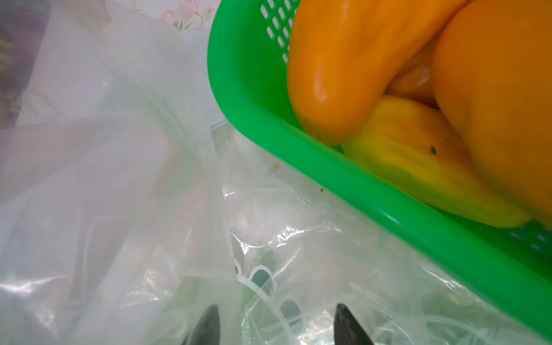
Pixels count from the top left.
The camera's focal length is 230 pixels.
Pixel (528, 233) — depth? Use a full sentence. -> The camera is separated from pixel (528, 233) by 14.9 cm.
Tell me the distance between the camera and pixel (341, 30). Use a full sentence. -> Pixel (341, 30) lies at roughly 11.2 cm from the camera.
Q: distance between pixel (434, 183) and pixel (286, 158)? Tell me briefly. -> Straight-line distance, pixel (434, 183) to pixel (286, 158): 8.5 cm.
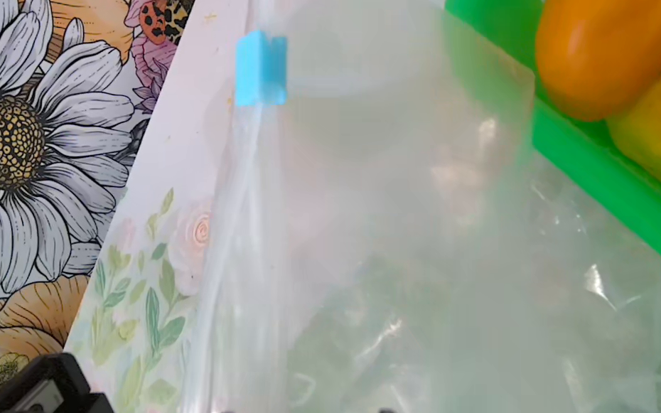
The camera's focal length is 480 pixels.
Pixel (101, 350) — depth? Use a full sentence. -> The camera is separated from pixel (101, 350) by 54.9 cm.
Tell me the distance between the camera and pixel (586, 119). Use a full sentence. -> Pixel (586, 119) lies at roughly 24.1 cm from the camera.
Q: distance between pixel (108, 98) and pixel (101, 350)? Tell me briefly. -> Straight-line distance, pixel (108, 98) to pixel (101, 350): 28.3 cm.
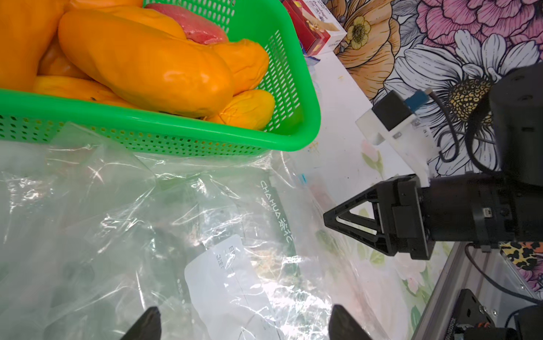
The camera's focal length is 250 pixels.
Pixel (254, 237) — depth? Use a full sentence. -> The camera is separated from pixel (254, 237) by 28.7 cm.
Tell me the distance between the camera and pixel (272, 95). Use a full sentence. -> Pixel (272, 95) lies at roughly 35.3 cm from the camera.
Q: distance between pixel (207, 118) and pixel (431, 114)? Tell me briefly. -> Straight-line distance, pixel (207, 118) to pixel (431, 114): 54.3 cm.
